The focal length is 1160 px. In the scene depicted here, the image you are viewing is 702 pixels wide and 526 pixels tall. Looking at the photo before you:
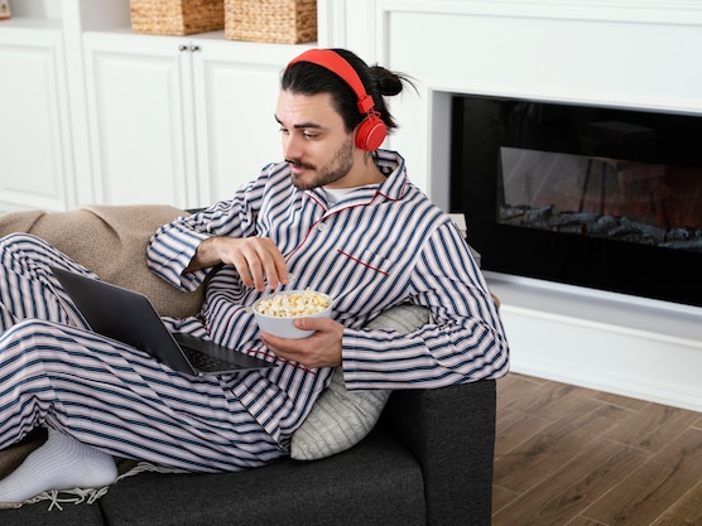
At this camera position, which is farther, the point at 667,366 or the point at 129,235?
the point at 667,366

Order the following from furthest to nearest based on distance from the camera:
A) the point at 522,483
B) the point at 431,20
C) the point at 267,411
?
the point at 431,20 → the point at 522,483 → the point at 267,411

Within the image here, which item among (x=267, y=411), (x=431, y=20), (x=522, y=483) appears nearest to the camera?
(x=267, y=411)

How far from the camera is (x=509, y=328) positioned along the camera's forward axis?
11.3 ft

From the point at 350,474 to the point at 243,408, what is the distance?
24cm

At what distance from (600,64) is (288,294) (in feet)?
4.57

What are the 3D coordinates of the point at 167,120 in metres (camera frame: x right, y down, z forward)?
(-0.65, -0.51, 4.09)

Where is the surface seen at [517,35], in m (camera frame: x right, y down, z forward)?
(0.45, -0.62, 3.17)

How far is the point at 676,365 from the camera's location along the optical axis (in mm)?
3184

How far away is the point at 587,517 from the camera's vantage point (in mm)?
2589

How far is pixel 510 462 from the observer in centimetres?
286

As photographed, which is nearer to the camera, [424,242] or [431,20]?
[424,242]

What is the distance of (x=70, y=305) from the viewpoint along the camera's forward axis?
7.56 feet

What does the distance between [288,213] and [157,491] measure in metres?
0.65

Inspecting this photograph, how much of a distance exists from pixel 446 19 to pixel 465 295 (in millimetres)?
1405

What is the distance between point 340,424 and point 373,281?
282 millimetres

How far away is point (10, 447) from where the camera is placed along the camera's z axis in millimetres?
2082

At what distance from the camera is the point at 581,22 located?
3.06 meters

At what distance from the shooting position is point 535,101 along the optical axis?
3353 mm

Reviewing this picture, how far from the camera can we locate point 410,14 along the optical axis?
10.9 ft

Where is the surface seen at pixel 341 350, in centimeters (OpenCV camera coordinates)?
(-2, 15, 204)

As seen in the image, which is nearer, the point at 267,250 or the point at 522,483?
the point at 267,250

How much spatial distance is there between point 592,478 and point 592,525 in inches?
9.1
